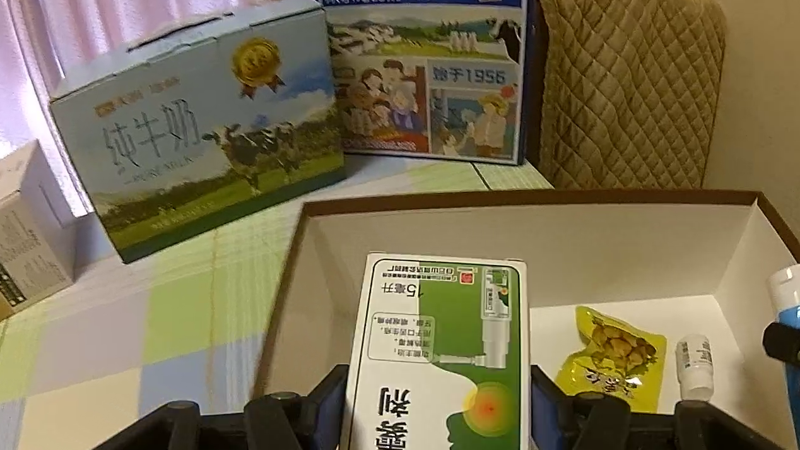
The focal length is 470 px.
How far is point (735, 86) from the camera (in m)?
0.681
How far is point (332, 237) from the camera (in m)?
0.323
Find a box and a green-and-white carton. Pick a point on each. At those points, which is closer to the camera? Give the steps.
Box: at (193, 127), depth ≈ 38.9 cm
Green-and-white carton: at (435, 426), depth ≈ 12.7 cm
Comparison: 12.7 < 38.9
Answer: green-and-white carton
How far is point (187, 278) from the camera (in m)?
0.419
